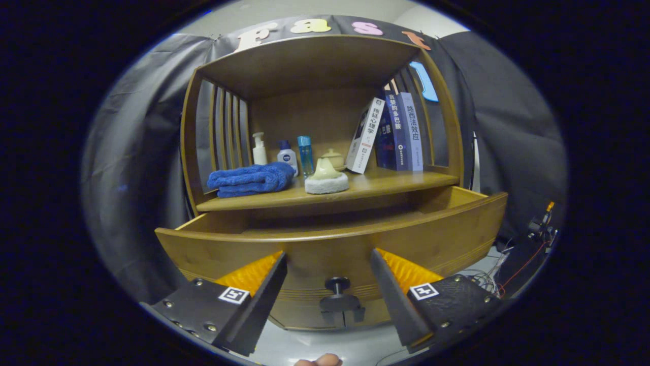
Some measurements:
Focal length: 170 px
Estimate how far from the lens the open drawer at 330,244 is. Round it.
0.14 metres
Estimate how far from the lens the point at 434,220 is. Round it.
0.14 metres
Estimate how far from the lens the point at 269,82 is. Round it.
0.41 metres
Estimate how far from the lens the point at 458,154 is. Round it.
0.25 metres
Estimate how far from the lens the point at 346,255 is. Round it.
0.15 metres
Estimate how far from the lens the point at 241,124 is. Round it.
0.50 metres
